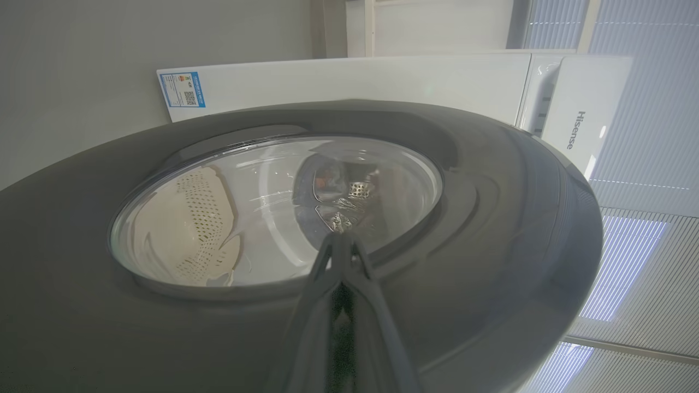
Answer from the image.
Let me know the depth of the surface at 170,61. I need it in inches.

22.8

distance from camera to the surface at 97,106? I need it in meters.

0.464

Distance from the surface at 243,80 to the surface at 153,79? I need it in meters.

0.215

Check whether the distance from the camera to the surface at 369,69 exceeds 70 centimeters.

nope

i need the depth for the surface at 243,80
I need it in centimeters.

51.2

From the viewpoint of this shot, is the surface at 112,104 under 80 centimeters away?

yep

